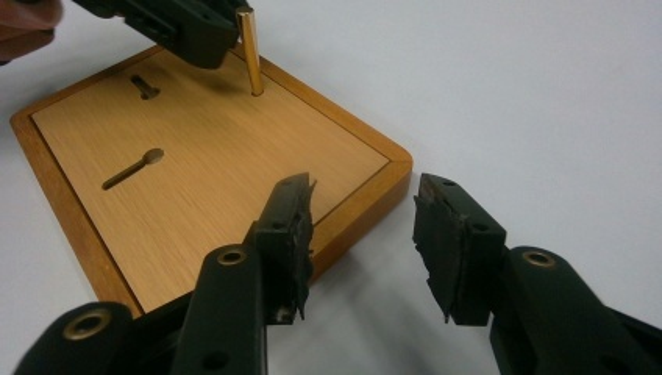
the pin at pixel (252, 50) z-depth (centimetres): 15.4
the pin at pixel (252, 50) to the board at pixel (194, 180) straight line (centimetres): 6.4
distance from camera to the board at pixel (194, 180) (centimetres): 14.1
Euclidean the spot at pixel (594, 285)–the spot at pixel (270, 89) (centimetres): 16.1
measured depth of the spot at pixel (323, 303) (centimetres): 12.6
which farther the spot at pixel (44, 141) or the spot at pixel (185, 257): spot at pixel (44, 141)
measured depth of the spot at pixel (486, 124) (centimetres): 17.6
